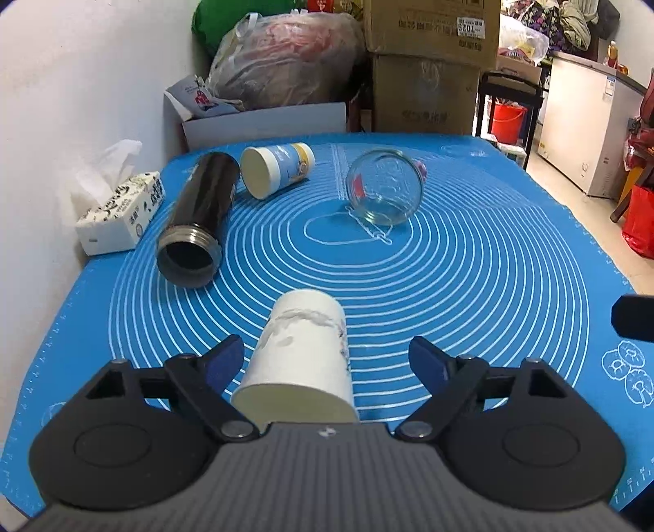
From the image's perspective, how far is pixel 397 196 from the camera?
0.339 metres

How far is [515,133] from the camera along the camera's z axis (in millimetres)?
1887

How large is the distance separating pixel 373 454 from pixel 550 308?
0.869 ft

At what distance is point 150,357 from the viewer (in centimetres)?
21.4

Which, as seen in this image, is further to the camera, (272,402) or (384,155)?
(384,155)

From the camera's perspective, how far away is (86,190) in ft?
0.954

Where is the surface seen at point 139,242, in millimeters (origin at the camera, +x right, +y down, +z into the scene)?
(-245, -31, 340)

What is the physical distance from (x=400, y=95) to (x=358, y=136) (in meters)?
0.156

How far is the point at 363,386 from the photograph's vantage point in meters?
0.196

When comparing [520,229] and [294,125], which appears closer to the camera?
[520,229]

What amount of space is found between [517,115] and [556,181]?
676mm

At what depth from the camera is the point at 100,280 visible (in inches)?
11.41

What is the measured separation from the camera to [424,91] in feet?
1.901

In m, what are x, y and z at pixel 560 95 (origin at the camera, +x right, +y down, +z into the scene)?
(1.582, -1.171, 1.397)

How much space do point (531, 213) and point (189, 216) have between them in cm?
41.4

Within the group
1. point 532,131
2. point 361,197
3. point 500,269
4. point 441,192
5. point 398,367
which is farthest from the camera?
point 532,131

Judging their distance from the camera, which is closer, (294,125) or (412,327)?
(412,327)

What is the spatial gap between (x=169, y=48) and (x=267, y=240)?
1.911 feet

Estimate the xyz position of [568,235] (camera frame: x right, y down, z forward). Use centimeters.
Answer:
(31.4, -4.0, 31.0)

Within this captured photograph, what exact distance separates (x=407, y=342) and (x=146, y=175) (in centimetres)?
41.3

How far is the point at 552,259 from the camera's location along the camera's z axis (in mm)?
278

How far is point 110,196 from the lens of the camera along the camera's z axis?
32.0 cm

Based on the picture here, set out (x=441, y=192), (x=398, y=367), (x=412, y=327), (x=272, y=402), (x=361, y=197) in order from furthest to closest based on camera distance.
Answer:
(x=441, y=192) → (x=361, y=197) → (x=412, y=327) → (x=398, y=367) → (x=272, y=402)
